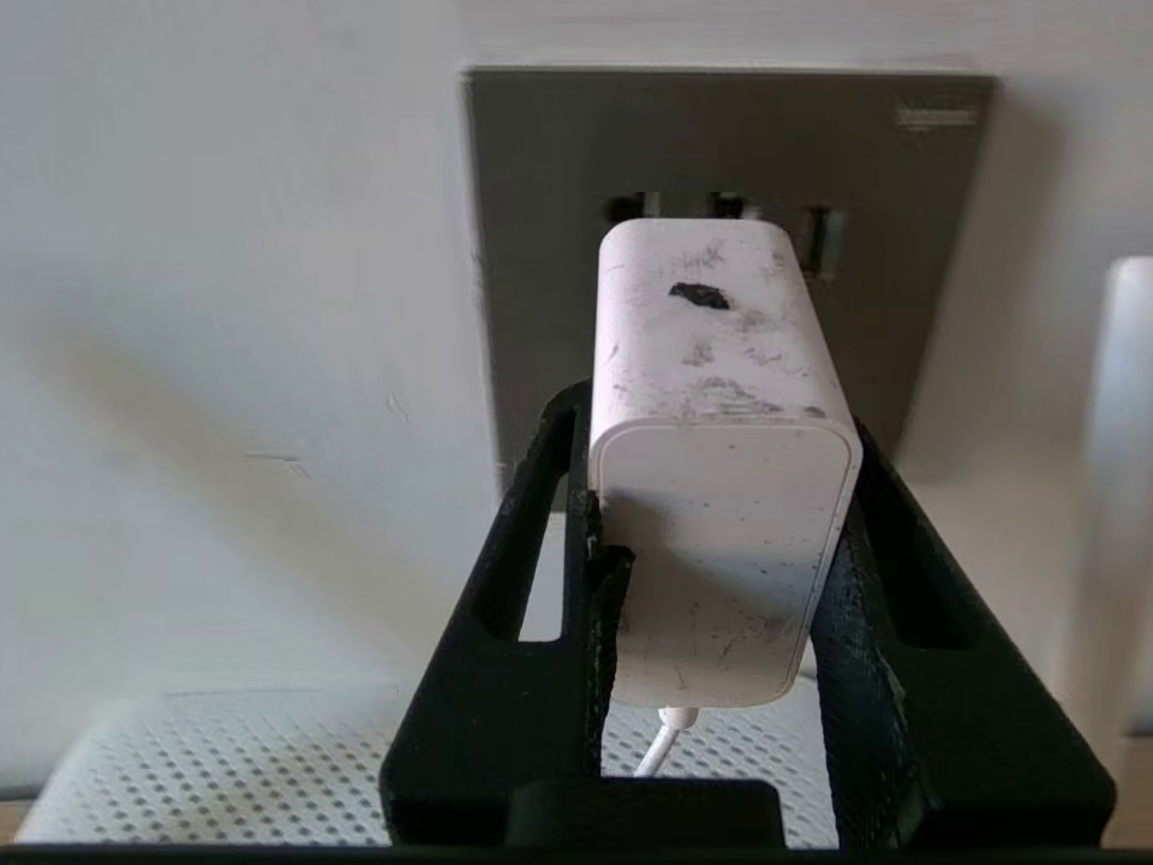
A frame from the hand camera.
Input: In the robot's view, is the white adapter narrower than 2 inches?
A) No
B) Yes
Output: B
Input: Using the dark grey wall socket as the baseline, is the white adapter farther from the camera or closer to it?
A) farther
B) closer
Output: B
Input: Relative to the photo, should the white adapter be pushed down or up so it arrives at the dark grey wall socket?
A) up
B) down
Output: A
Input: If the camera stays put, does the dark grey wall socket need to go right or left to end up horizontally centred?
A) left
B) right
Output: A
